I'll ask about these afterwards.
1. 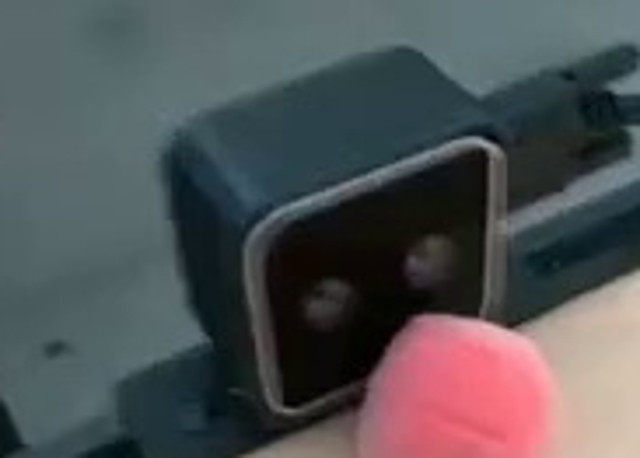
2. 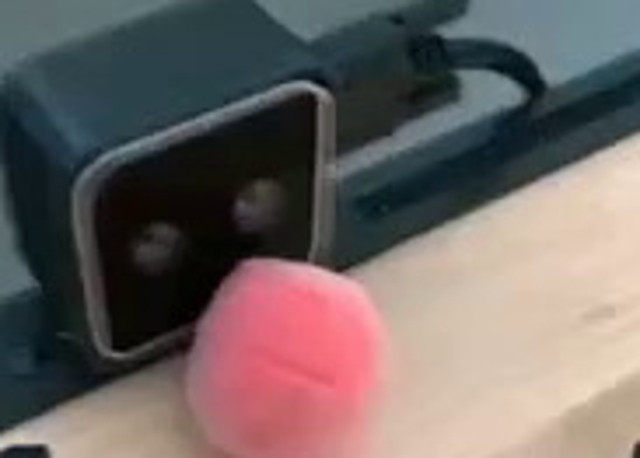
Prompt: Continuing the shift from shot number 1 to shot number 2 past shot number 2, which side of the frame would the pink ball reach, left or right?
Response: left

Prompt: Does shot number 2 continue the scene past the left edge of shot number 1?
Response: no

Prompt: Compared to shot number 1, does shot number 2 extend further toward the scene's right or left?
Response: right

